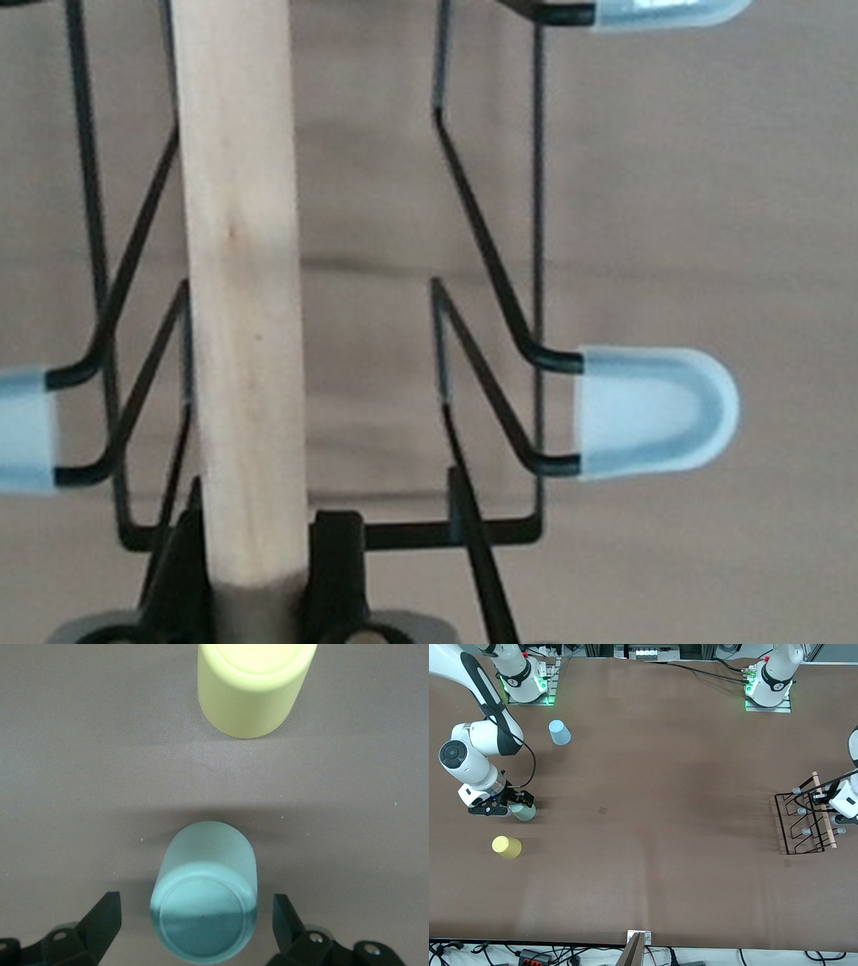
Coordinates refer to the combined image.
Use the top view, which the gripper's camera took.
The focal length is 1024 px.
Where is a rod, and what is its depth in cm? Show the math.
Pixel: (227, 69)
Opposite edges: (184, 176), (297, 168)
Size in the image = √((297 − 184)² + (176 − 168)²) = 113 px
Actual size ≈ 1.4 cm
Depth = focal length × actual size / size in the image = 1024 × 1.4 / 113 = 12.7 cm
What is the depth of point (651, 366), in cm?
14.8
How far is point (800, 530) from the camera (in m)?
0.348
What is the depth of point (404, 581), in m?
0.361
